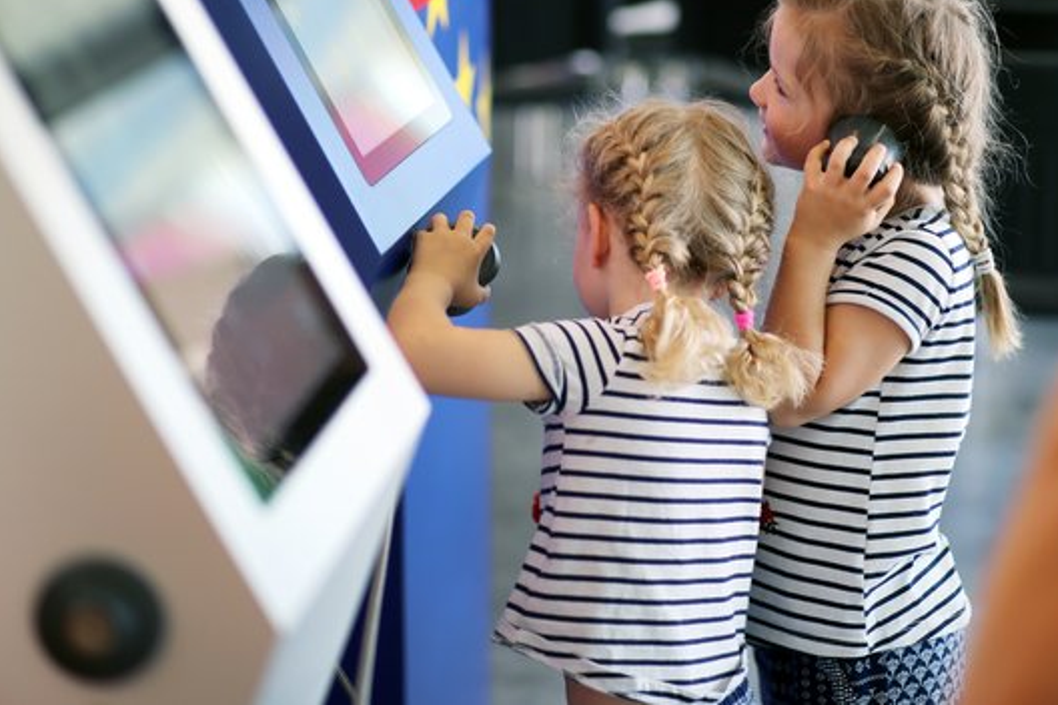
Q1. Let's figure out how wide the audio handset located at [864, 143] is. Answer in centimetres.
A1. roughly 5.6 centimetres

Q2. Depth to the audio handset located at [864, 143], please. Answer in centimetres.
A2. 248.8 centimetres from the camera.

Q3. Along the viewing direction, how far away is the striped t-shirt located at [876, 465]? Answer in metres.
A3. 2.537 metres or so.

